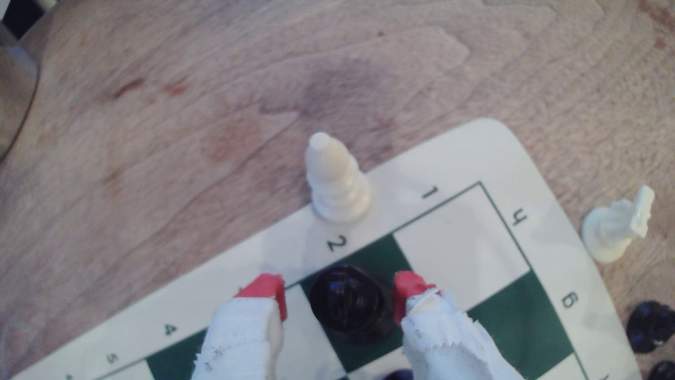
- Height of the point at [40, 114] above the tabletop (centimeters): 0.0
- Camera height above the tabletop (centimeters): 14.9
